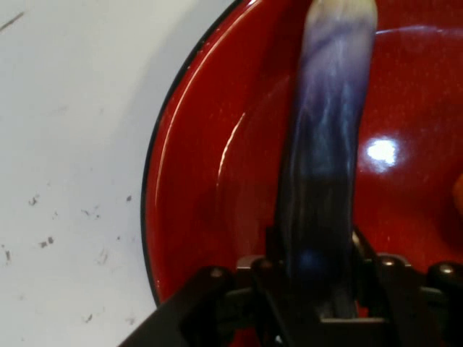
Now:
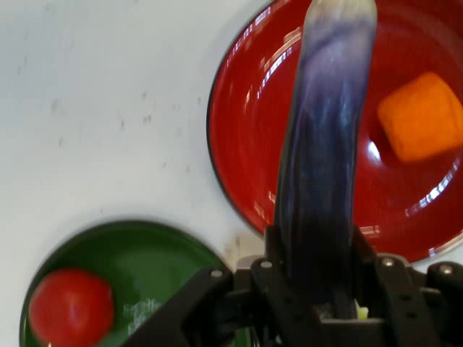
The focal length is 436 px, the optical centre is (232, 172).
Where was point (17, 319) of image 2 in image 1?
out of view
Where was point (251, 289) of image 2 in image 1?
on the gripper
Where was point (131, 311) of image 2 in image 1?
out of view
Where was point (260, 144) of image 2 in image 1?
hidden
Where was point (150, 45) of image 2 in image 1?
[28, 119]
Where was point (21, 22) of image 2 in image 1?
out of view
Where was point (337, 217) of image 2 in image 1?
moved
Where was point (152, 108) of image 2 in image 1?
[51, 226]
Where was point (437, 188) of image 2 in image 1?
out of view
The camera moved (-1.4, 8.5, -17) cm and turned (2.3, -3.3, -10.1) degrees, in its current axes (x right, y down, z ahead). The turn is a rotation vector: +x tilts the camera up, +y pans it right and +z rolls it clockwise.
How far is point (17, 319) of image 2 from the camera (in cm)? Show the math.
In image 1: out of view, so can't triangulate
Estimated depth ≈ 44.4 cm
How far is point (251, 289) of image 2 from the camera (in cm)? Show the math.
In image 1: it moves with the camera, so can't triangulate
Estimated depth ≈ 13.4 cm
